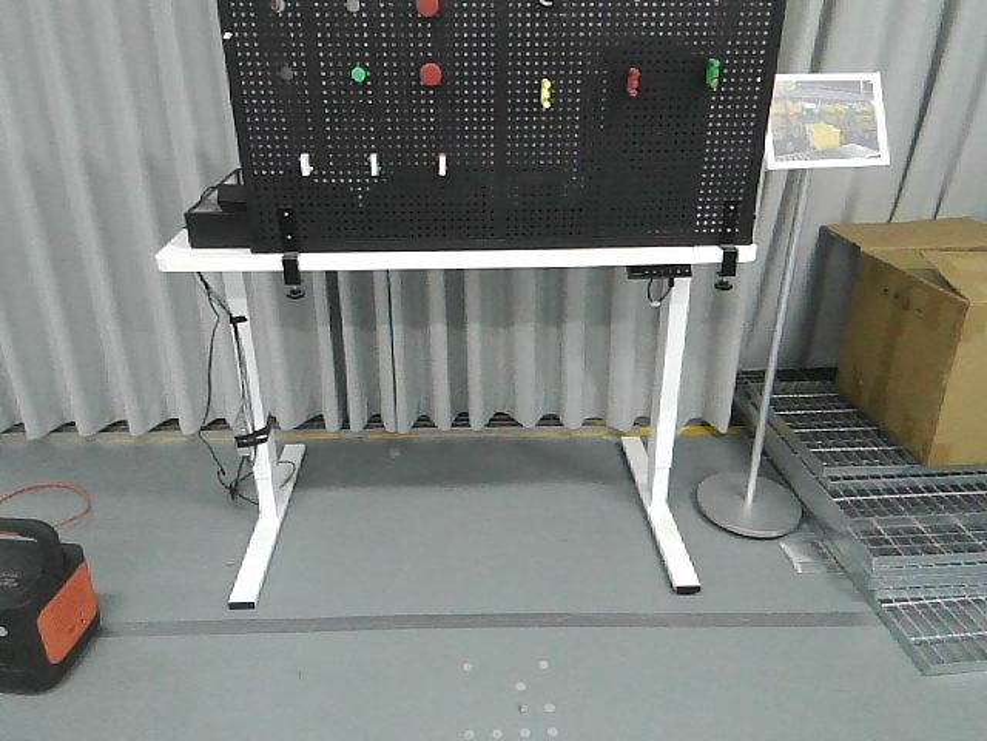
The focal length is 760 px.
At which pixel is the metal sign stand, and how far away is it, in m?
(815, 121), 1.662 m
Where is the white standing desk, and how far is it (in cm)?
(657, 465), 204.4 cm
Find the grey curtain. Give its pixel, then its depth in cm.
(110, 108), 208.6 cm
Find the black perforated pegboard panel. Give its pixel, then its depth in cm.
(384, 124), 137.1 cm
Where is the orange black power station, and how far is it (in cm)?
(57, 613), 154.4 cm
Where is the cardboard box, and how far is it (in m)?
(899, 311), 1.952 m
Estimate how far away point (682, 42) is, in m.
1.36
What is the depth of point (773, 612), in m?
1.82
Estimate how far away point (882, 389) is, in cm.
206.0
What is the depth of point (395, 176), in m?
1.41
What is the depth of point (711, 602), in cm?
184.5
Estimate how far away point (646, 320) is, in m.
2.35
